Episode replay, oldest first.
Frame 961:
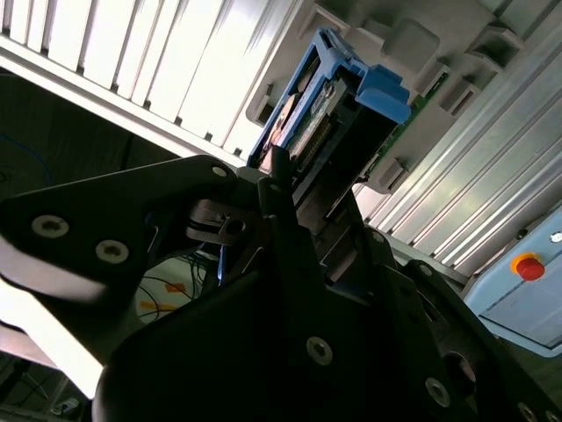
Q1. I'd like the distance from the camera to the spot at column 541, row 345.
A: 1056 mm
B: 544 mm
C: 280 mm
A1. B

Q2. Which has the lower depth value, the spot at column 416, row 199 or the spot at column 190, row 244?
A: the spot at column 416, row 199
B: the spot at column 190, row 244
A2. B

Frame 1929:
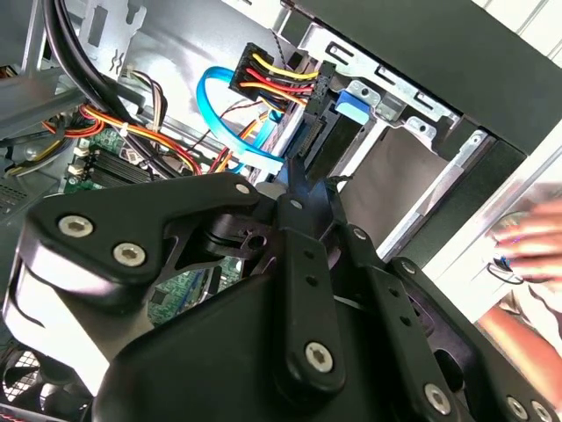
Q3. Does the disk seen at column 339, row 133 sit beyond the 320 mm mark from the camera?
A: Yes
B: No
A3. B

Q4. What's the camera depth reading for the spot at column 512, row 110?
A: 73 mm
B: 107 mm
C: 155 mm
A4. C

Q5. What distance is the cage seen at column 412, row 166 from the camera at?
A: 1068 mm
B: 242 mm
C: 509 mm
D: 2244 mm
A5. B

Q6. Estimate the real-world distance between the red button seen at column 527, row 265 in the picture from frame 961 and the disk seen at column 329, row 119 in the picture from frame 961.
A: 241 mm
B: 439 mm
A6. B

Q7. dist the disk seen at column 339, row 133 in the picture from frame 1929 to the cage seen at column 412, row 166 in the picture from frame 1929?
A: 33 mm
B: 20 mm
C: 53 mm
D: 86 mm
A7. D

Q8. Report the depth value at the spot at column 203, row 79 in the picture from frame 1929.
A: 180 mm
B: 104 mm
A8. A

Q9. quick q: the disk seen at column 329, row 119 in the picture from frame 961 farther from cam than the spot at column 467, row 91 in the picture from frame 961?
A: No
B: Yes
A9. A

